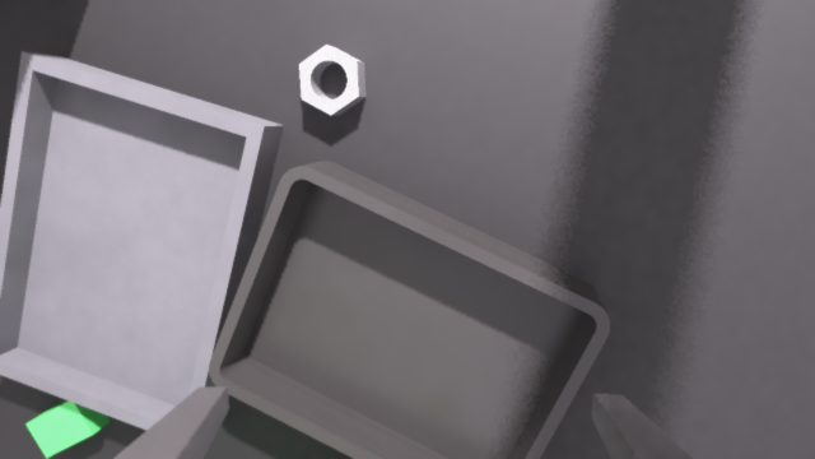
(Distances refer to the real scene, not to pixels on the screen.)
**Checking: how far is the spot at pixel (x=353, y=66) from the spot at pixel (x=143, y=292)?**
0.19 m

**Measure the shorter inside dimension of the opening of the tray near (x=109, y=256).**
0.13 m

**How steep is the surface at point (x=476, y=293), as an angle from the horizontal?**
0°

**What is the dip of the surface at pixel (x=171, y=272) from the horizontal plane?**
0°

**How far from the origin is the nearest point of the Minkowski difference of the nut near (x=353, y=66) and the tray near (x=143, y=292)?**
0.02 m

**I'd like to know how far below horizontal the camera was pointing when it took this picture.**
76°

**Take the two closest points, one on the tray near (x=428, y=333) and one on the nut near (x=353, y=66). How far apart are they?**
0.03 m

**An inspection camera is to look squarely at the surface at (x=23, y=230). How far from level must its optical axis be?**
0°

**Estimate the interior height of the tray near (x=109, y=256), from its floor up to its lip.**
0.02 m

